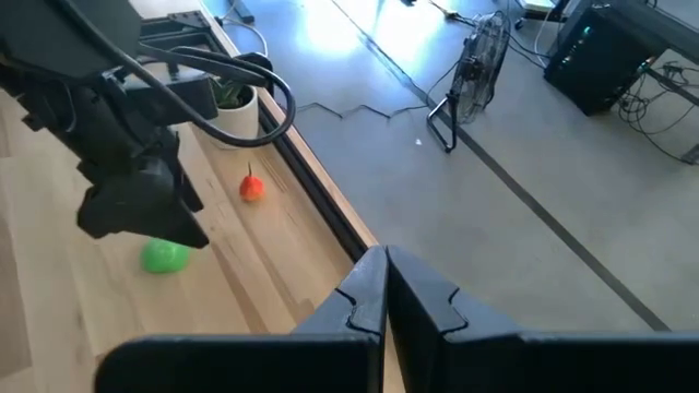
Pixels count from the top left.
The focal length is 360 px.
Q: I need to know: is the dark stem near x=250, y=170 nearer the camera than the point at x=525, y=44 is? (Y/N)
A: Y
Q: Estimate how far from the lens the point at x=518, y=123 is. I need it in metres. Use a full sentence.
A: In camera coordinates, the point at x=518, y=123 has a depth of 2.178 metres.
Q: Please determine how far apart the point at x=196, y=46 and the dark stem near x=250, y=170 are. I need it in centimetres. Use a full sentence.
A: From the point at x=196, y=46 to the dark stem near x=250, y=170 it is 33.2 centimetres.
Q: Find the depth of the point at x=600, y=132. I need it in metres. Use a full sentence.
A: Looking through the camera, the point at x=600, y=132 is about 2.291 metres away.
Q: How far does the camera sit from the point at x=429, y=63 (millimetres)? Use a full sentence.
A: The point at x=429, y=63 appears at a camera distance of 2413 millimetres.
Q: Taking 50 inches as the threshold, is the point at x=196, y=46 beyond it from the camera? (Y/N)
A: N
